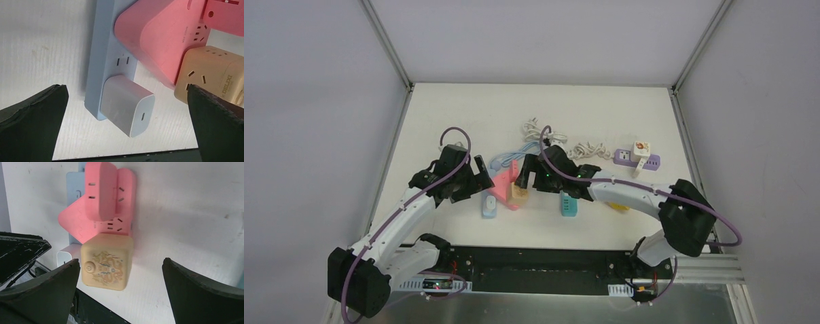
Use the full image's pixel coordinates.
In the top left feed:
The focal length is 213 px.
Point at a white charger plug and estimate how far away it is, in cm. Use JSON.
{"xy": [128, 105], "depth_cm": 18.2}
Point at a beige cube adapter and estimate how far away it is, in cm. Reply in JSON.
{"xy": [216, 76], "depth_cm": 19.0}
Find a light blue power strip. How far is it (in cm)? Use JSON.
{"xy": [106, 24], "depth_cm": 18.3}
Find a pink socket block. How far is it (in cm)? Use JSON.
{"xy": [172, 36], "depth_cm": 18.6}
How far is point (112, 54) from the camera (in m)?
0.19
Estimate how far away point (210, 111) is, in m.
0.11
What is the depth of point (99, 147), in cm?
28.2
